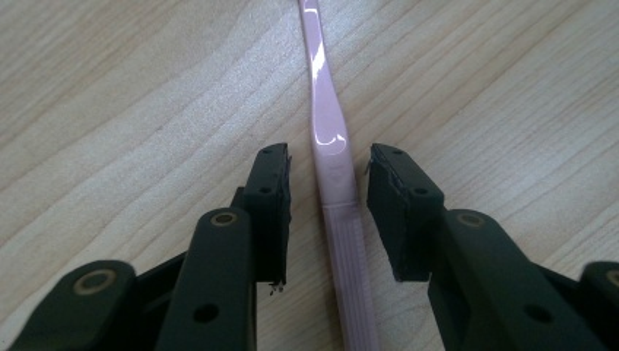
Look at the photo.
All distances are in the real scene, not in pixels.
line length pixel (x=413, y=217) to pixel (x=415, y=138) = 0.049 m
far object pixel (x=116, y=76) vs pixel (x=413, y=217) = Pixel (x=116, y=76)
estimated 3D distance, pixel (x=116, y=76) to pixel (x=332, y=37) = 0.075 m
